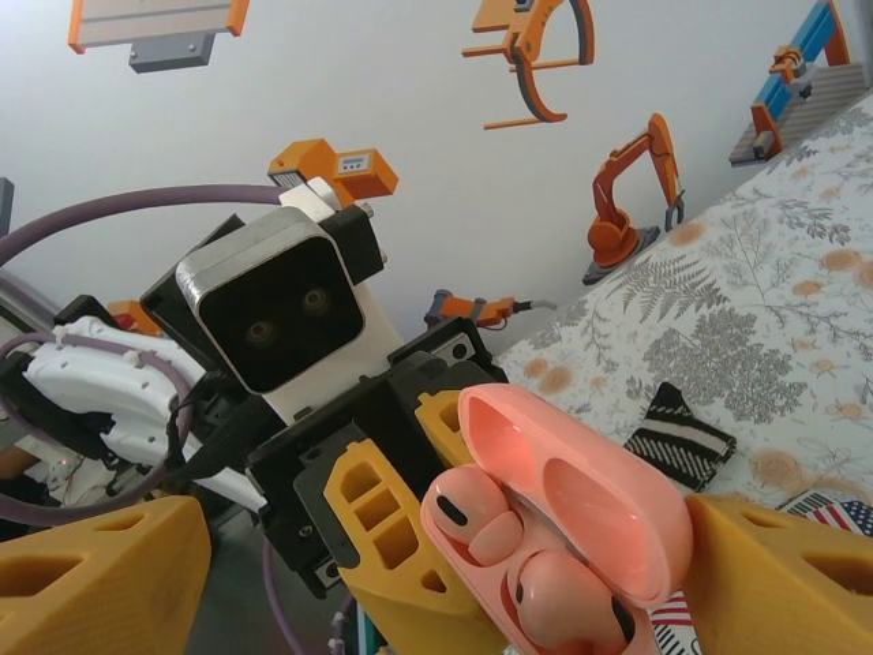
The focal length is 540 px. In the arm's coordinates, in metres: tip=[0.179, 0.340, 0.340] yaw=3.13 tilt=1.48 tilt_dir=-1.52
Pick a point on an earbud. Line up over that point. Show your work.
Earbud: at (468, 505)
Going straight down, the gripper lands at: (499, 576)
Gap right in the picture ≈ -0.001 m
Gap up in the picture ≈ 0.013 m
Picture right, in the arm's axes = (cos(yaw), sin(yaw)) = (cos(3.13), sin(3.13)) = (-1.000, 0.012)
Picture up, in the arm's axes = (-sin(yaw), cos(yaw)) = (-0.012, -1.000)
Move = gap right × picture right + gap up × picture up = -0.001 × (-1.000, 0.012) + 0.013 × (-0.012, -1.000) = (0.001, -0.013) m
Target = tip + move = (0.179, 0.340) + (0.001, -0.013) = (0.180, 0.327) m
Distance to move = √(0.001² + (-0.013)²) = 0.013 m
Lined up before moving (within 0.02 m)? 0.013 < 0.02, so yes
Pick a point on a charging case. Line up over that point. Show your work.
Charging case: at (587, 498)
Going straight down, the gripper lands at: (499, 576)
Gap right in the picture ≈ 0.023 m
Gap up in the picture ≈ 0.003 m
Picture right, in the arm's axes = (cos(yaw), sin(yaw)) = (cos(3.13), sin(3.13)) = (-1.000, 0.012)
Picture up, in the arm's axes = (-sin(yaw), cos(yaw)) = (-0.012, -1.000)
Move = gap right × picture right + gap up × picture up = 0.023 × (-1.000, 0.012) + 0.003 × (-0.012, -1.000) = (-0.023, -0.003) m
Target = tip + move = (0.179, 0.340) + (-0.023, -0.003) = (0.156, 0.337) m
Distance to move = √((-0.023)² + (-0.003)²) = 0.023 m
Lined up before moving (within 0.02 m)? 0.023 ≥ 0.02, so no
